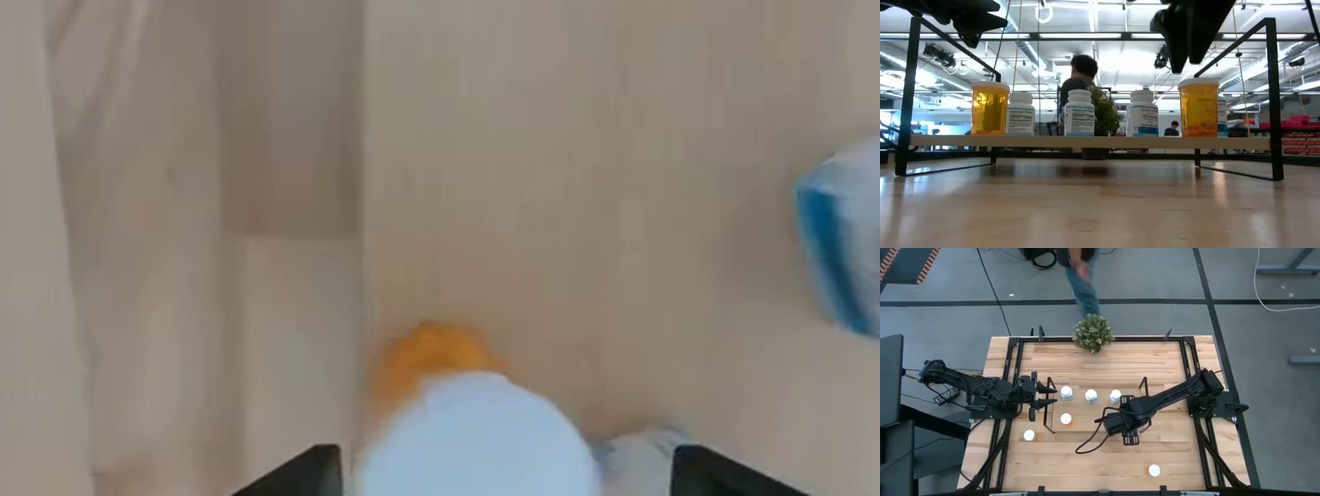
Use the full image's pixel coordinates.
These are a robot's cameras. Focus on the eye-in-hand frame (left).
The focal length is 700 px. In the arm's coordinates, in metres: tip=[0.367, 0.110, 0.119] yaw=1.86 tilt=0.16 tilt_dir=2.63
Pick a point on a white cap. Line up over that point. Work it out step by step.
White cap: at (476, 490)
Where the gripper would land: (502, 436)
Gap right in the image ≈ -0.005 m
Gap up in the image ≈ -0.009 m
Image right, in the arm's axes = (cos(yaw), sin(yaw)) = (cos(1.86), sin(1.86)) = (-0.285, 0.958)
Image up, in the arm's axes = (-sin(yaw), cos(yaw)) = (-0.958, -0.285)
Move = gap right × image right + gap up × image up = -0.005 × (-0.285, 0.958) + (-0.009) × (-0.958, -0.285) = (0.010, -0.002) m
Goal = tip + move = (0.367, 0.110) + (0.010, -0.002) = (0.377, 0.108) m
Length of the move = √(0.010² + (-0.002)²) = 0.010 m
Already lined up (within 0.02 m)? 0.010 < 0.02, so yes
